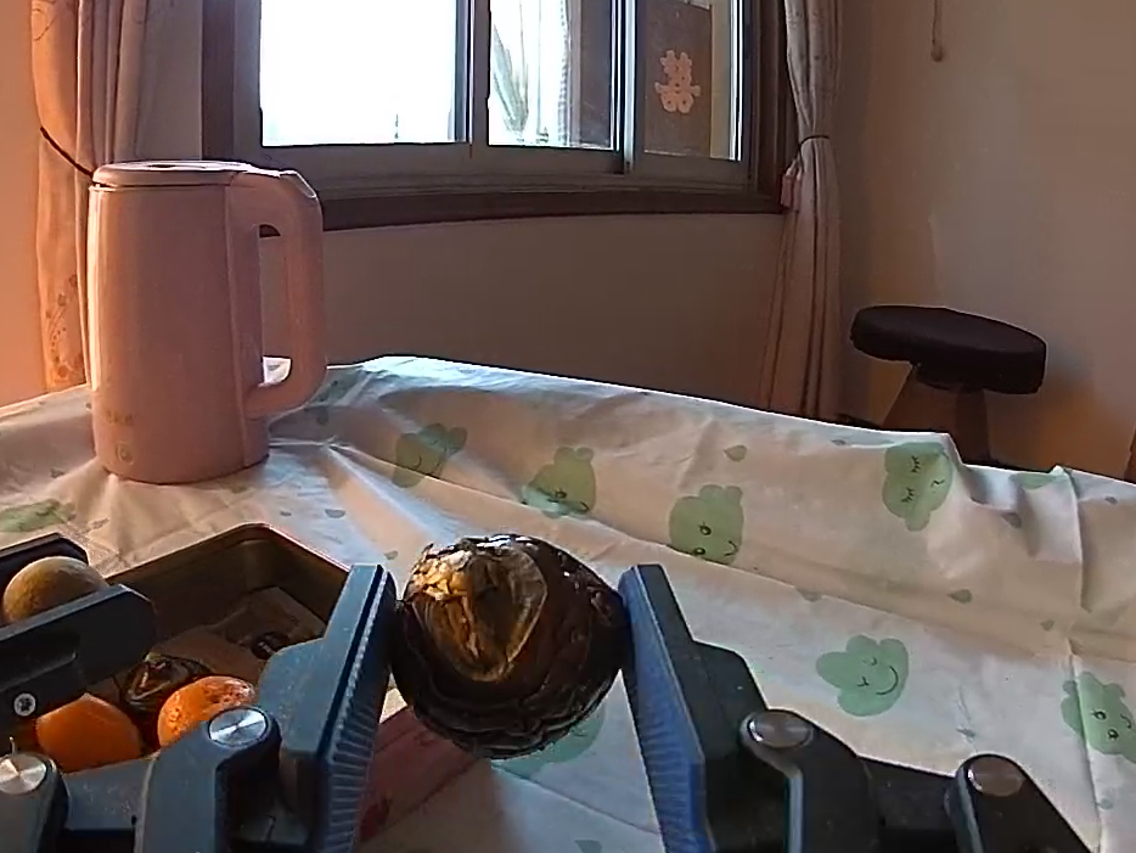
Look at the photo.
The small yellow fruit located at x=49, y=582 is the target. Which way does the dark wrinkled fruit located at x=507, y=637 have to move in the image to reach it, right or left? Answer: left
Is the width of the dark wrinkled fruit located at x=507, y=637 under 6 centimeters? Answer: yes
